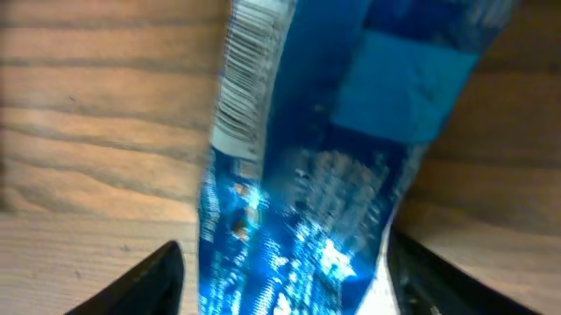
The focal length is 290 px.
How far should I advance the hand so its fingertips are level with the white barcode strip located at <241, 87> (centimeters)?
0.5 cm.
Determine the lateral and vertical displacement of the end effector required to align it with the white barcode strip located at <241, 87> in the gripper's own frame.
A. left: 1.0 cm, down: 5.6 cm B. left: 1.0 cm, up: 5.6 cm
B. left: 1.0 cm, up: 5.6 cm
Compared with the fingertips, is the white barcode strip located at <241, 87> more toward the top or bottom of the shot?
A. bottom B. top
B. top
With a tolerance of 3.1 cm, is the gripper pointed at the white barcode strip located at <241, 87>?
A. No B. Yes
A. No
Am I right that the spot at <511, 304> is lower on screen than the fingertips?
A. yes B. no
A. yes
